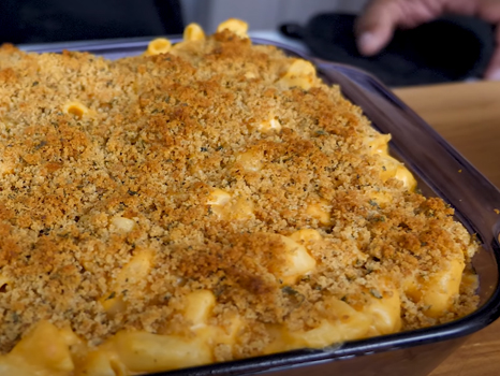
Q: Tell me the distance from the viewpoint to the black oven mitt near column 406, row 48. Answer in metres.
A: 0.787 metres
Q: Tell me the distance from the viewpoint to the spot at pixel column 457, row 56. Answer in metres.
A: 0.772 metres
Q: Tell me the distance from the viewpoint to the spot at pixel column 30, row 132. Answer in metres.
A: 0.503 metres
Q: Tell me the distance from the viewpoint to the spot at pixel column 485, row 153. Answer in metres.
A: 0.609 metres
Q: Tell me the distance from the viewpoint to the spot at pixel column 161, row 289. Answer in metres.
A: 0.428 metres
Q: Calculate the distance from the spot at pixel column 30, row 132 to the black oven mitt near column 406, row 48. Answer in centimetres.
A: 43.2 centimetres
